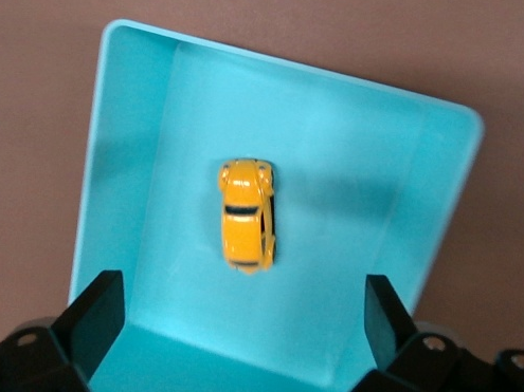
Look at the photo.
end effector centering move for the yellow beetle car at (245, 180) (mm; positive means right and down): (-12, -15)
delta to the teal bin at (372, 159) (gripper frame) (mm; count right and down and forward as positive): (97, -31, 194)
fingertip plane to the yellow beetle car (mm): 185
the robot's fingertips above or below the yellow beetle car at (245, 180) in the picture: below
